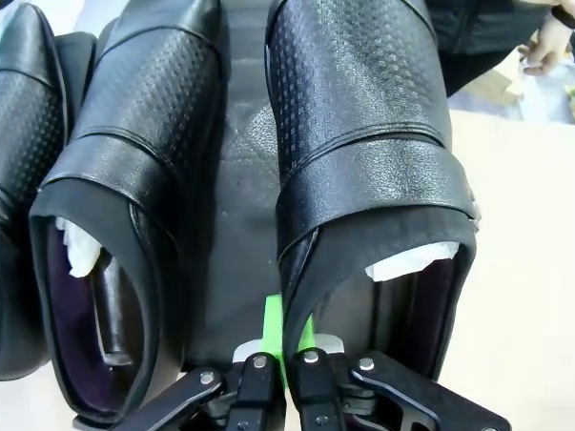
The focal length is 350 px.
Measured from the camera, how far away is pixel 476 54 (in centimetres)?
43.3

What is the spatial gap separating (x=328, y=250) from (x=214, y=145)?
132 millimetres

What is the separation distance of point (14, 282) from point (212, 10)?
19.9 centimetres

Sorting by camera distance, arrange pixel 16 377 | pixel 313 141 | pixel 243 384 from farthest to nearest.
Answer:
pixel 16 377 > pixel 313 141 > pixel 243 384

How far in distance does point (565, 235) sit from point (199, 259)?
35.7 centimetres

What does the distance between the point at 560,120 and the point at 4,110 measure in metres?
1.769

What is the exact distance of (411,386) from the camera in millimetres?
83

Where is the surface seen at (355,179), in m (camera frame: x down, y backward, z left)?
(-0.011, -0.101, -0.020)

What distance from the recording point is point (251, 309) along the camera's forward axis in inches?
8.49

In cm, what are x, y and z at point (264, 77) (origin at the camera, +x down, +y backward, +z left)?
(-8.4, -20.0, 1.4)

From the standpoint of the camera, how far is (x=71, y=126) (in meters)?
0.199

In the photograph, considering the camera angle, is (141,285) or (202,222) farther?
(202,222)

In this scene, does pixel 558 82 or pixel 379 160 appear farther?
pixel 558 82

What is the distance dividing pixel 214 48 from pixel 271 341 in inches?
6.00

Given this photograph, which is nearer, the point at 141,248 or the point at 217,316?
the point at 141,248

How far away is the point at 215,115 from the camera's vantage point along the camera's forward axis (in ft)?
0.620

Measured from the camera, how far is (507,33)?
1.257 ft

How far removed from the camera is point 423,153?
0.102 metres

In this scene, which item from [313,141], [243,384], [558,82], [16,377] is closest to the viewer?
[243,384]

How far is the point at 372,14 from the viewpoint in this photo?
120 mm

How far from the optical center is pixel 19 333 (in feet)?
0.521

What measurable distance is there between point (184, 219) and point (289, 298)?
7.7 centimetres

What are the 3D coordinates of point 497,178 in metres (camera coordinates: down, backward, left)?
(-0.036, -0.294, -0.204)
